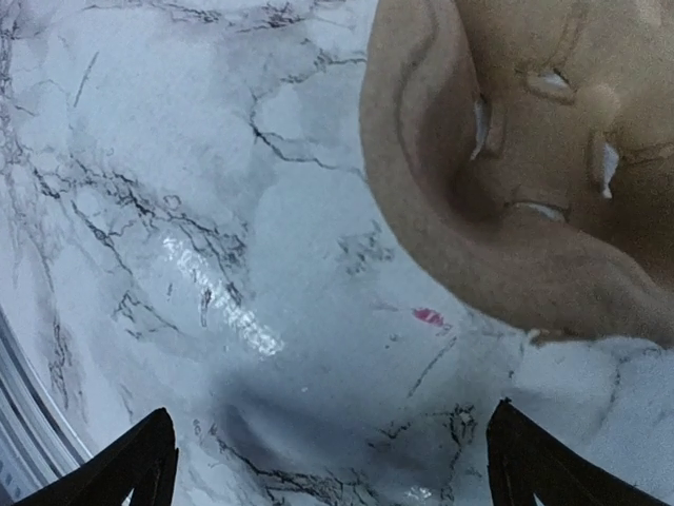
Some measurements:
### What's the approach distance from the fingertips to the brown pulp cup carrier? I need it in millimetres.
51

### how far is the brown pulp cup carrier off the gripper centerline, left or right? I need it in millimetres. Count right as positive.
51

### To have my jaws aim straight at the brown pulp cup carrier, which way in my camera view: up or down?
up

